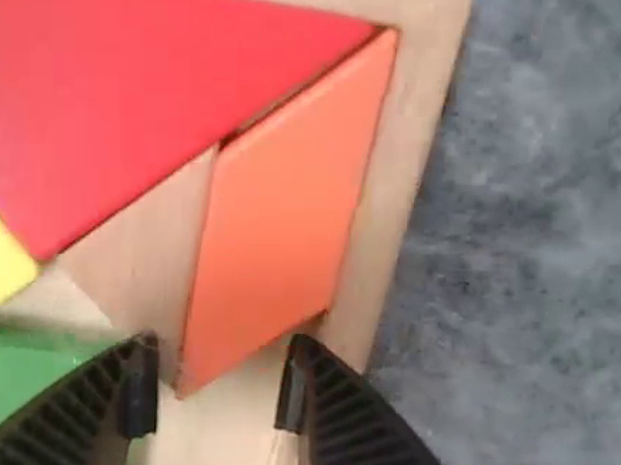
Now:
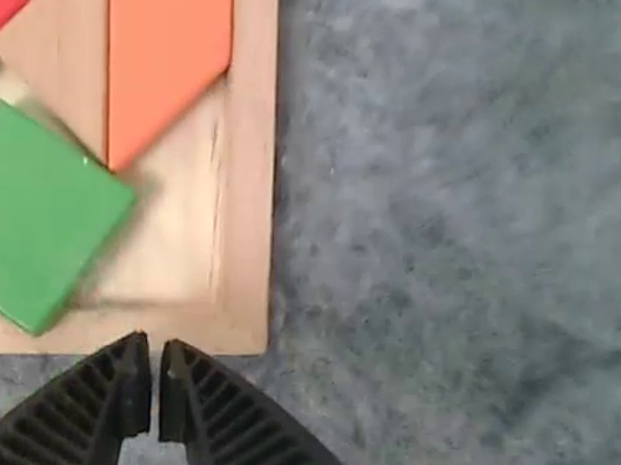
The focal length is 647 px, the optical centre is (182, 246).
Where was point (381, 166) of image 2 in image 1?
[481, 402]
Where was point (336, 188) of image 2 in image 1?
[425, 418]
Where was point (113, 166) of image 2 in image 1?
[181, 388]
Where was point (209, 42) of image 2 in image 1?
[313, 282]
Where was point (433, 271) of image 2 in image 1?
out of view
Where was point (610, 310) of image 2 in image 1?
out of view
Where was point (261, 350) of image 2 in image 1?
out of view
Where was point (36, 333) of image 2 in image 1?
out of view
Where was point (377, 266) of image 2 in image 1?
out of view
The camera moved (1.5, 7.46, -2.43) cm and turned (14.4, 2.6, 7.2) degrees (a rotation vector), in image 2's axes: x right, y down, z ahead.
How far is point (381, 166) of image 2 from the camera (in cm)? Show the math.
Match in image 1: (481, 402)
Lens distortion: small
Without the rotation = (481, 402) rotated by (-14.4, -2.6, -7.2) degrees = (500, 542)
Disparity in y = 542 − 166 = 376 px
Pixels from centre = 542 − 246 = 296 px
Depth = (focal length × move down − pixels from centre × move ahead) ÷ disparity = (647 × 7.46 − 296 × (-2.43)) ÷ 376 = (4826.62 − (-719.28)) ÷ 376 = 5545.9 ÷ 376 = 14.7 cm
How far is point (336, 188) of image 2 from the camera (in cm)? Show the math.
Match in image 1: (425, 418)
Lens distortion: small
Without the rotation = (425, 418) rotated by (-14.4, -2.6, -7.2) degrees = (446, 569)
Disparity in y = 569 − 188 = 381 px
Pixels from centre = 569 − 246 = 323 px
Depth = (focal length × move down − pixels from centre × move ahead) ÷ disparity = (647 × 7.46 − 323 × (-2.43)) ÷ 381 = (4826.62 − (-784.89)) ÷ 381 = 5611.51 ÷ 381 = 14.7 cm
